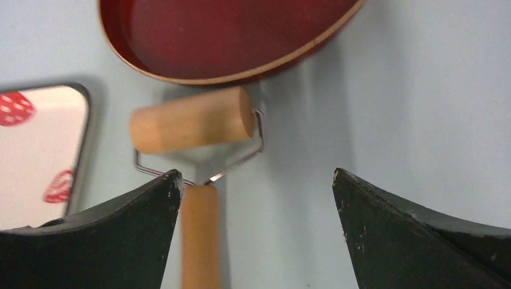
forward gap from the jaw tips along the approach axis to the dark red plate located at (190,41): 0.159 m
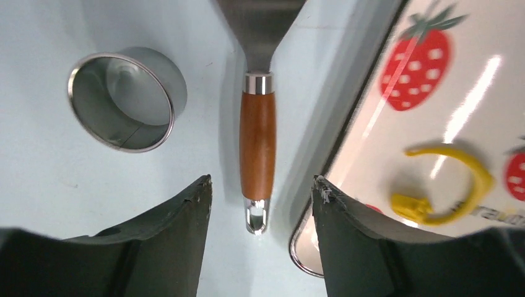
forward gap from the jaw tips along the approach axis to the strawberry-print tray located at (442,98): 0.056 m
